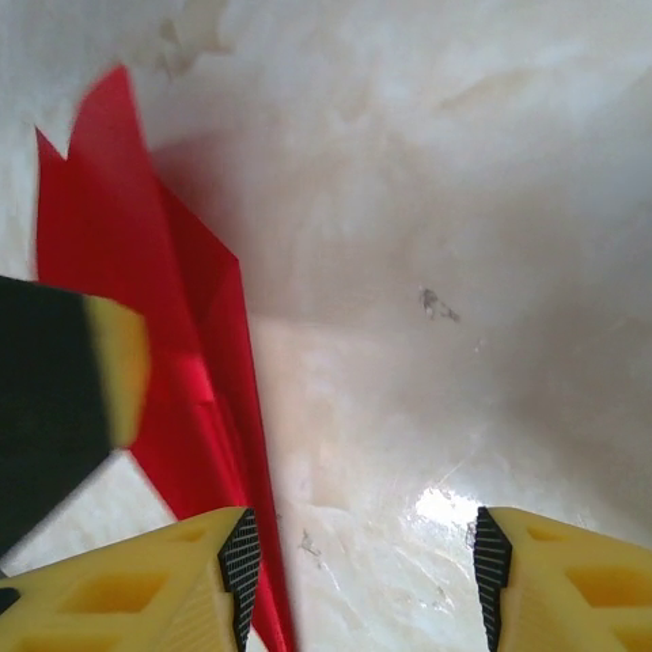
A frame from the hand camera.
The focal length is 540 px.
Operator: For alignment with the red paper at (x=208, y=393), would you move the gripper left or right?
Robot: Left
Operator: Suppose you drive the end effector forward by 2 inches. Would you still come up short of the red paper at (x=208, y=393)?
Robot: Yes
